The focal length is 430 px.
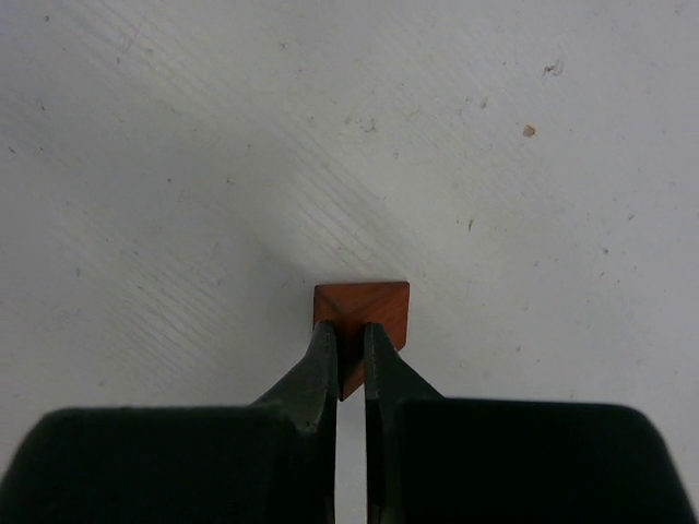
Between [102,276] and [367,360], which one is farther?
[102,276]

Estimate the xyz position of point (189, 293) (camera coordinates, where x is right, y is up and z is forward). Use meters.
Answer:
(-0.062, -0.009, 0.158)

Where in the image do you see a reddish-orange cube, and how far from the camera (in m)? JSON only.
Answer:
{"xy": [376, 311], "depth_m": 0.156}

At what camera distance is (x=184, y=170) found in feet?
0.487

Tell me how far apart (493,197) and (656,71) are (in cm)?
9.3

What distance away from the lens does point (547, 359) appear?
0.206m

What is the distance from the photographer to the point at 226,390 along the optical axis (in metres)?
0.170

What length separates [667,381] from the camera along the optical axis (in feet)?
0.745

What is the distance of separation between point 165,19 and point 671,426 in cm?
30.5

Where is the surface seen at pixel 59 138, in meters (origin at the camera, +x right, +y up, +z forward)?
(-0.097, 0.042, 0.138)

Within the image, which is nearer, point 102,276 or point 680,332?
point 102,276

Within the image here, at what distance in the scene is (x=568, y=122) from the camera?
182 mm

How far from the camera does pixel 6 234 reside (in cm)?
14.0

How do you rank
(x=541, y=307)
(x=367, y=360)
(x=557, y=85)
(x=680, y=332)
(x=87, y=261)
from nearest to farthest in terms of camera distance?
(x=367, y=360) < (x=87, y=261) < (x=557, y=85) < (x=541, y=307) < (x=680, y=332)

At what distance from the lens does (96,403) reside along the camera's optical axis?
0.518 feet

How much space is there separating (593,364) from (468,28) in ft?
0.546

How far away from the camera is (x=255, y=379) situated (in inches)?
6.77

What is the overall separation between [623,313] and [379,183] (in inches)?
5.56
